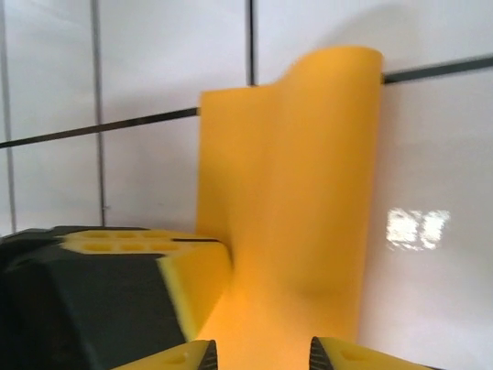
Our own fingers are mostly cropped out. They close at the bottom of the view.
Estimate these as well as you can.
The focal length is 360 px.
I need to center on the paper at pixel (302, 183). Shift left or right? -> right
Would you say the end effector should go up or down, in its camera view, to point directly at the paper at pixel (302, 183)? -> up
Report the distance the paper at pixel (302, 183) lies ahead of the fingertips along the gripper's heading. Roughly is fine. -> 49 mm
